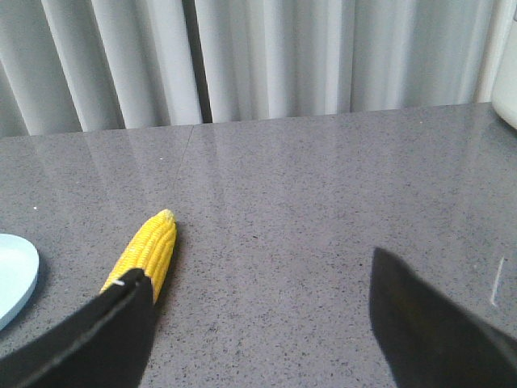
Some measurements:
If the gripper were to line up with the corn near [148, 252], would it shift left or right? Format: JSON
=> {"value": "left"}
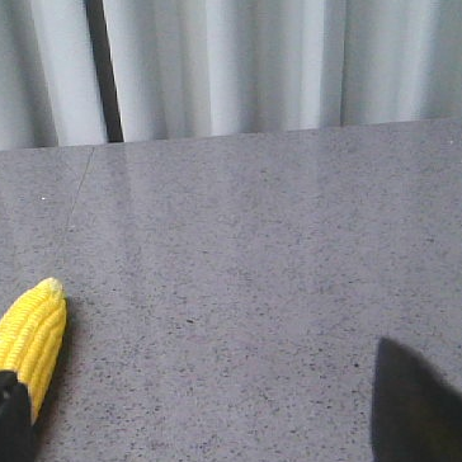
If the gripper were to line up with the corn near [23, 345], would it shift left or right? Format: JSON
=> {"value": "left"}
